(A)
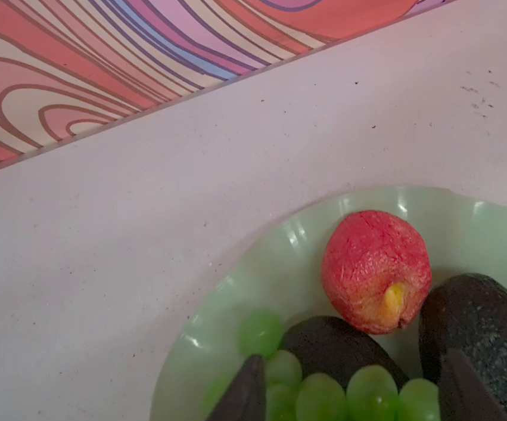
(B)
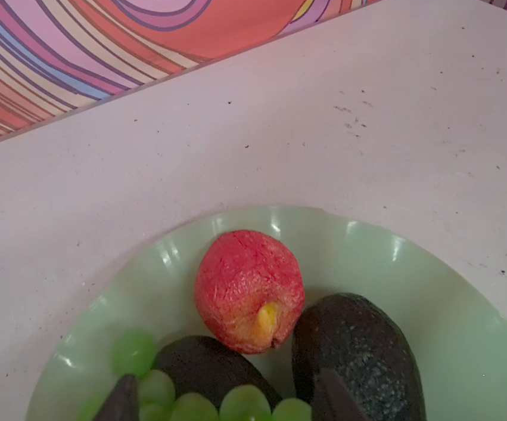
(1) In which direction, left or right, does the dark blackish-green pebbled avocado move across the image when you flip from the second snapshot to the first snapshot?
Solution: right
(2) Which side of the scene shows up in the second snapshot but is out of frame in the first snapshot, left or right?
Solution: right
